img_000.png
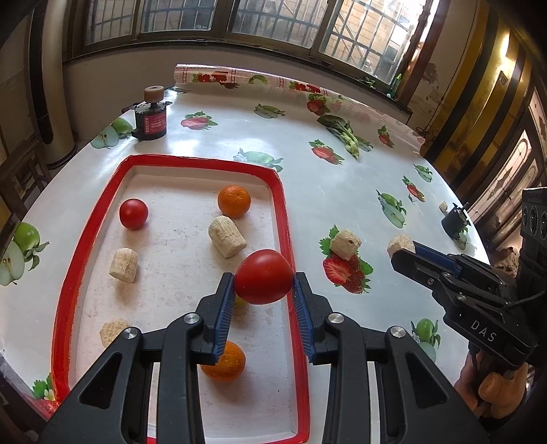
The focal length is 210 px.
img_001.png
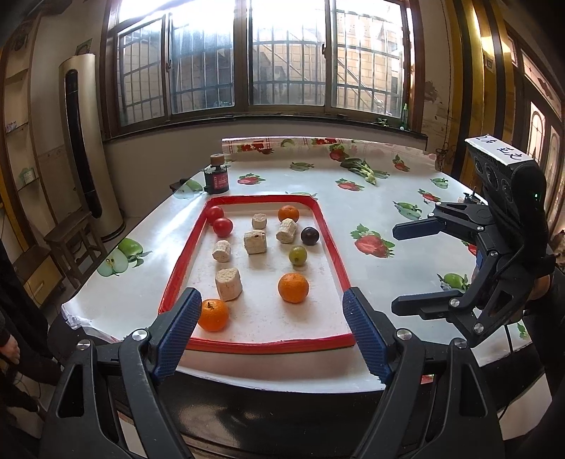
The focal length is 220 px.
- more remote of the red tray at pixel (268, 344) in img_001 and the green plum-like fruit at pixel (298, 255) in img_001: the green plum-like fruit
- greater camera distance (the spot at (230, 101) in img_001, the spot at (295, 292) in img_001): the spot at (230, 101) in img_001
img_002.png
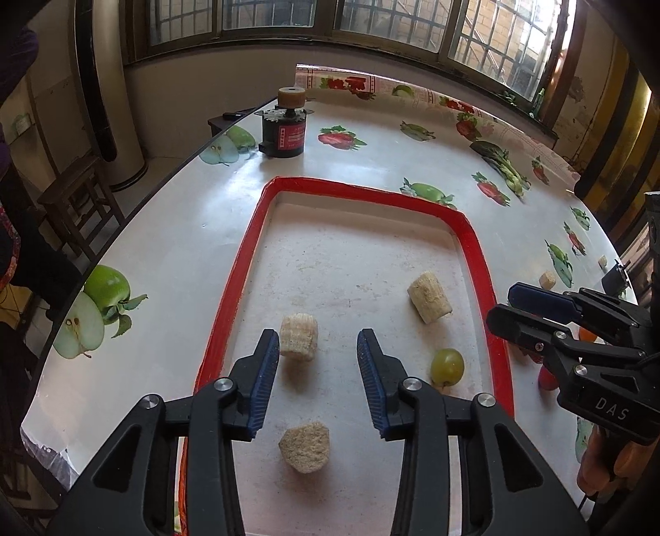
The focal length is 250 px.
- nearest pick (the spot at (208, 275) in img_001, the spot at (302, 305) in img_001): the spot at (302, 305) in img_001
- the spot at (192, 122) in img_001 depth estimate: 55.7 in
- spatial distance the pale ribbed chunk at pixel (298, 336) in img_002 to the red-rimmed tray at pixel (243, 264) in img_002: 2.7 in
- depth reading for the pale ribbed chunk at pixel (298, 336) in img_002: 5.9 in
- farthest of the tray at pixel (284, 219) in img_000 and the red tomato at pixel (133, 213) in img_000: the tray
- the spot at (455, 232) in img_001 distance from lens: 6.3 in
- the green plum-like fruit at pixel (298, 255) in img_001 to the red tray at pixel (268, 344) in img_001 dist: 5.4 in
